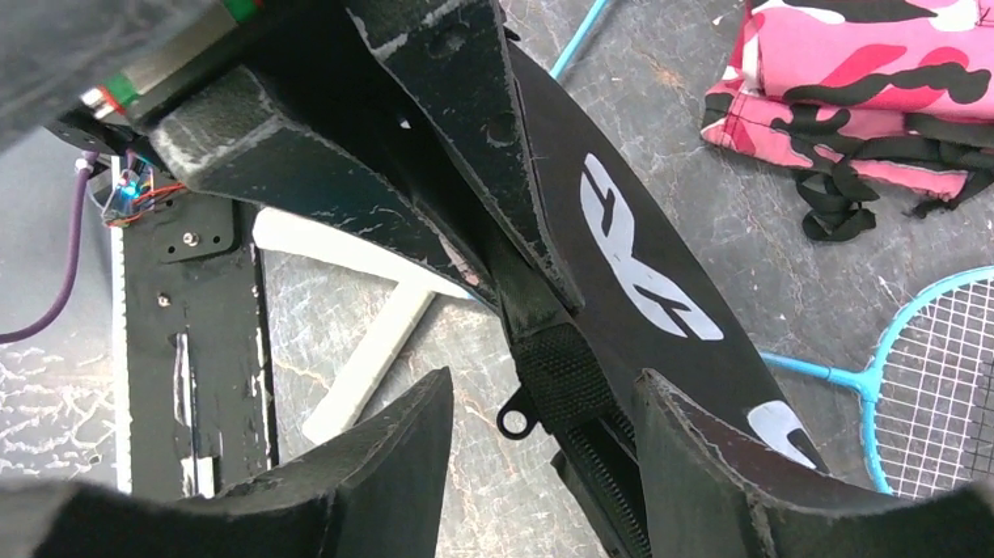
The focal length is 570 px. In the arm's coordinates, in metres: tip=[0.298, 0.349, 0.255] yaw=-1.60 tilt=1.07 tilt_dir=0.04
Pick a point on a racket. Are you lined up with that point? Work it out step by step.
Racket: pixel (981, 387)
Spot straight below the gripper: (542, 379)
Error right in the image ~ 0.237 m
Error up in the image ~ 0.010 m
Image right, in the arm's axes = (cos(yaw), sin(yaw)) = (cos(-1.60), sin(-1.60)) = (-0.029, -1.000)
Image up, in the arm's axes = (-sin(yaw), cos(yaw)) = (1.000, -0.029)
Move = error right * image right + error up * image up = 0.237 * (-0.029, -1.000) + 0.010 * (1.000, -0.029) = (0.003, -0.237) m
Target = tip + move = (0.298, 0.349) + (0.003, -0.237) = (0.301, 0.112) m
Length of the move = sqrt(0.003**2 + (-0.237)**2) = 0.237 m
Lined up (within 0.02 m)? 0.237 >= 0.02, so no
